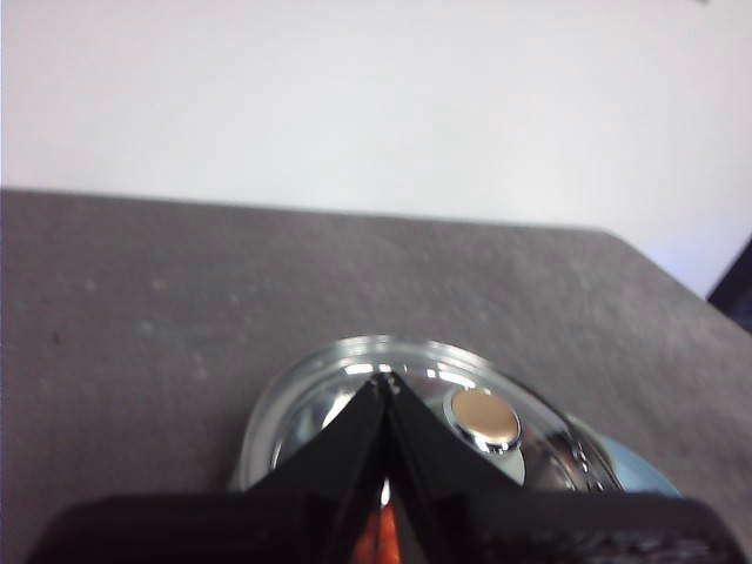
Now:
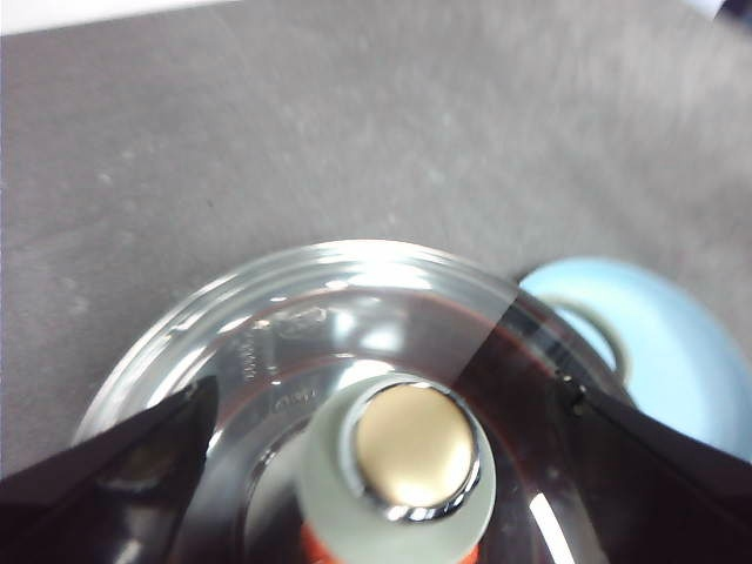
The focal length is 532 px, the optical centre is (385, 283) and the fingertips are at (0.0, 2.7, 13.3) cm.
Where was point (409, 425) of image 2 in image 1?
[480, 411]
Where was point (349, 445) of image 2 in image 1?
[449, 413]
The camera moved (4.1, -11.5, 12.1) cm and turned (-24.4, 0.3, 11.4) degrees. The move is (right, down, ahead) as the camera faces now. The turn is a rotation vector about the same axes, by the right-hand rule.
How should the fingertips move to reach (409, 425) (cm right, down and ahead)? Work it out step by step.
In image 1: (480, 411)
Lens distortion: small
Without the rotation = (480, 411) rotated by (24.4, -0.3, -11.4) degrees = (477, 161)
Shift in y = 161 - 425 = -264 px
Pixels from centre = 161 - 283 = -122 px
Depth = (focal length * move down - pixels from centre * move ahead) / shift = (532 * (-11.5) - (-122) * 12.1) / (-264) = (-6118 - (-1476.2)) / (-264) = -4641.8 / (-264) = 17.6 cm
Right of the camera = (x - centre x) * depth / focal length = (409 - 385) * 17.6 / 532 = 0.8 cm
Down from the camera = (y - centre y) * depth / focal length = (425 - 283) * 17.6 / 532 = 4.7 cm
From the fingertips = (right, down, depth) - fingertips = (0.8, 4.7, 17.6) - (0.0, 2.7, 13.3) = (0.8, 2.0, 4.3) cm
Between the fingers? no
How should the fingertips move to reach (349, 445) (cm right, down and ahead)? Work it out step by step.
In image 1: (449, 413)
Lens distortion: small
Without the rotation = (449, 413) rotated by (24.4, -0.3, -11.4) degrees = (447, 169)
Shift in y = 169 - 445 = -276 px
Pixels from centre = 169 - 283 = -114 px
Depth = (focal length * move down - pixels from centre * move ahead) / shift = (532 * (-11.5) - (-114) * 12.1) / (-276) = (-6118 - (-1379.4)) / (-276) = -4738.6 / (-276) = 17.2 cm
Right of the camera = (x - centre x) * depth / focal length = (349 - 385) * 17.2 / 532 = -1.2 cm
Down from the camera = (y - centre y) * depth / focal length = (445 - 283) * 17.2 / 532 = 5.2 cm
From the fingertips = (right, down, depth) - fingertips = (-1.2, 5.2, 17.2) - (0.0, 2.7, 13.3) = (-1.2, 2.5, 3.9) cm
Between the fingers? no
